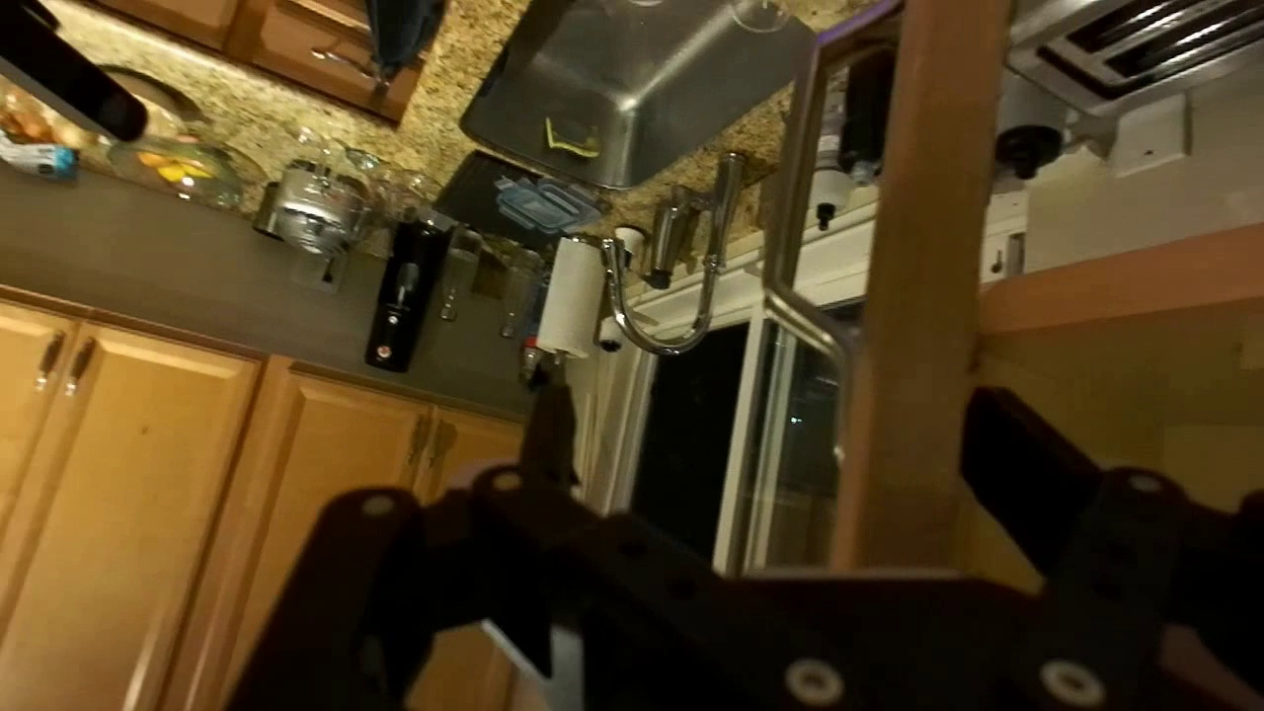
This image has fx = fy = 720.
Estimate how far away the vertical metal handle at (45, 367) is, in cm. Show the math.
True size ≈ 13.9 cm
Endpoints: (37, 390), (60, 331)
Size in the image = √((60 − 37)² + (390 − 331)²) = 63 px
Distance = focal length × true size / size in the image = 720 × 13.9 / 63 = 158.9 cm
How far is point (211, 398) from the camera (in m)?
1.73
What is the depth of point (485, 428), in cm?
192.8
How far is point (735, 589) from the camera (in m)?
0.09
